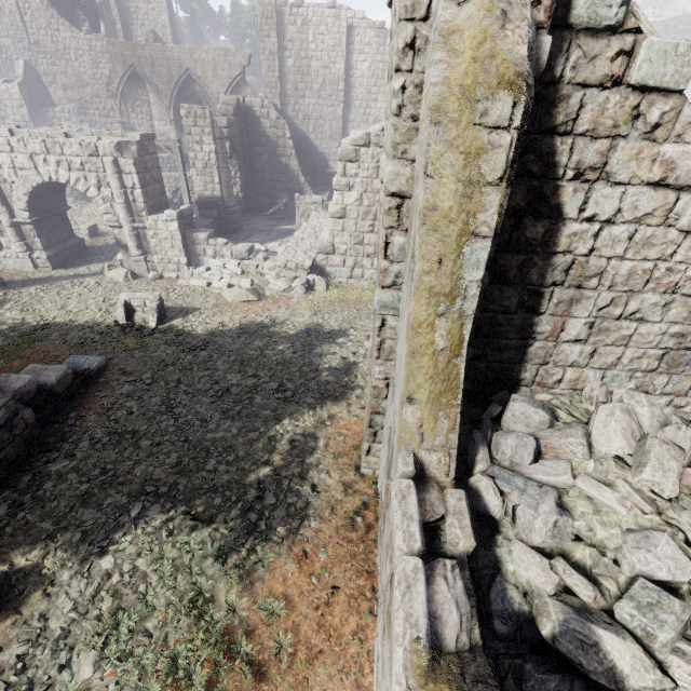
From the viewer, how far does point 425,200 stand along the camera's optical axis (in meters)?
2.99

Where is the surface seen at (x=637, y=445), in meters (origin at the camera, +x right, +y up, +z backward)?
(3.38, -1.16, -4.00)

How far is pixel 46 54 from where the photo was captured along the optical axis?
31.4 meters

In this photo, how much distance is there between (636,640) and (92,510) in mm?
7001

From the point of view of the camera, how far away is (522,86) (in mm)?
2527

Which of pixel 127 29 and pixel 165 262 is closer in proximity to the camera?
pixel 165 262

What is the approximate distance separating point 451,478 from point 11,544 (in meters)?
6.41

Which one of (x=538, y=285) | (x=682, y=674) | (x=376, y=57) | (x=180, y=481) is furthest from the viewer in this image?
(x=376, y=57)

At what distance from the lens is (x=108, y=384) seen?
829 cm

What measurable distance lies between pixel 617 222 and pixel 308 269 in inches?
417

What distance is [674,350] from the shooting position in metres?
4.95

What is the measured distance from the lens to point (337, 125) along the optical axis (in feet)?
91.5

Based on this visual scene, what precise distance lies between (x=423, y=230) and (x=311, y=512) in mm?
4681

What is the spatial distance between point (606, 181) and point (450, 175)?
2.33m

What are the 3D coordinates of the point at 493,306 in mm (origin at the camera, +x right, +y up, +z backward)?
(2009, 533, -4676)

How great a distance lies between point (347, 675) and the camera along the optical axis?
3.95 metres

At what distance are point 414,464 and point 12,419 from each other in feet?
23.0

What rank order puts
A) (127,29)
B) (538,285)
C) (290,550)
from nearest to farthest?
1. (538,285)
2. (290,550)
3. (127,29)

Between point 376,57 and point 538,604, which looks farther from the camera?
point 376,57

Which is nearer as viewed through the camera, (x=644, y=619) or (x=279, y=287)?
(x=644, y=619)

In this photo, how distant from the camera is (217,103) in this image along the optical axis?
27.5m

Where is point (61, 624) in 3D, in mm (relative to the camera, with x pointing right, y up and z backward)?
(-3532, -3465, -4289)

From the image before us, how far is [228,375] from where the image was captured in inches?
343
